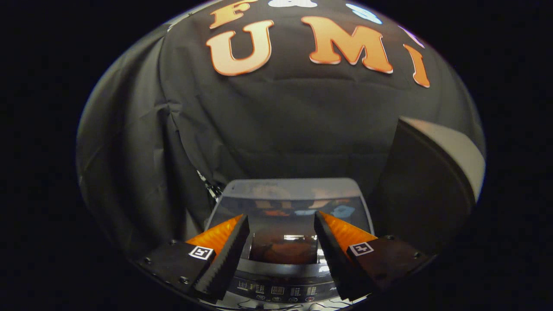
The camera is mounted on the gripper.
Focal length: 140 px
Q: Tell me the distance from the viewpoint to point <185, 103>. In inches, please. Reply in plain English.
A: Relative to the camera, point <185, 103> sits at a depth of 21 in.
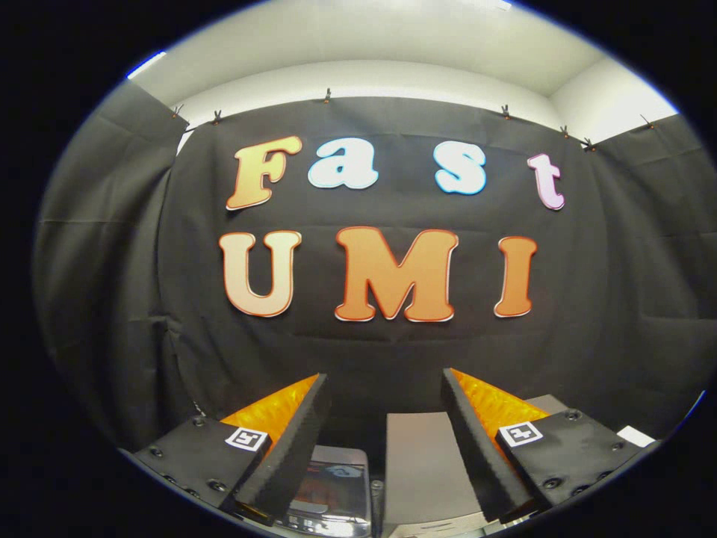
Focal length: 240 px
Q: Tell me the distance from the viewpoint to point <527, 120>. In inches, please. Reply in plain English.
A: Relative to the camera, point <527, 120> sits at a depth of 26 in.
